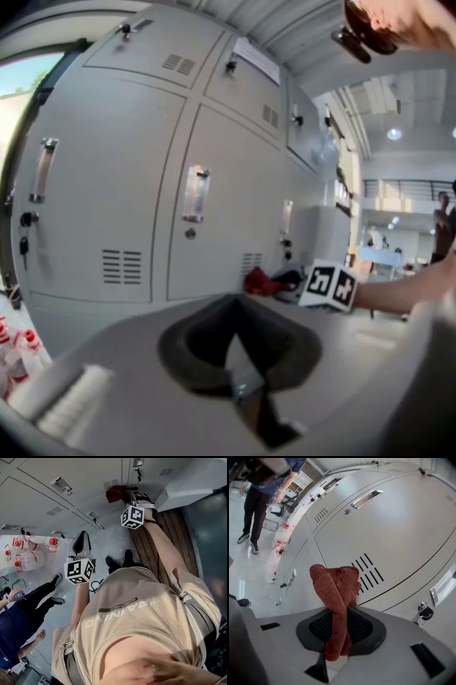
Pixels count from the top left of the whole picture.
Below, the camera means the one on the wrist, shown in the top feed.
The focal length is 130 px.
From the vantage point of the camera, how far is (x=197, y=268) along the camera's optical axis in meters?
0.271

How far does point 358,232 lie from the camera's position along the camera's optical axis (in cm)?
335.0

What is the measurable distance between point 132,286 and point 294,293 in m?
0.326

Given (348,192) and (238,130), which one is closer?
(238,130)

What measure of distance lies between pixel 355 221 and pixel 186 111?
212.09 inches

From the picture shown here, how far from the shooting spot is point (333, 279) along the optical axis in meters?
0.166

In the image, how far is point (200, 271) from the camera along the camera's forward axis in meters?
0.274

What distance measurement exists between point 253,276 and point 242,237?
0.100m

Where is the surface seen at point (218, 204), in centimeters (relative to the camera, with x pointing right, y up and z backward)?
(-2.0, 5.0, -27.9)

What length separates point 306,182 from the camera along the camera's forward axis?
458 mm

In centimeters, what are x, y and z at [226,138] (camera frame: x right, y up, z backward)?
(-0.4, 20.2, -27.0)

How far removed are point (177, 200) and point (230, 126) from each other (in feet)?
0.705

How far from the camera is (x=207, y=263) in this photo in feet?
0.920

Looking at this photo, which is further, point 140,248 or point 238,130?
point 238,130

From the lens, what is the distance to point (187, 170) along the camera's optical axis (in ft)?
0.781

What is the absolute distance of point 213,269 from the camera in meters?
0.291

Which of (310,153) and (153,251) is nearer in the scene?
(153,251)

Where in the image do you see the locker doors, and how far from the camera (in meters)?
[116, 196], 0.183 meters
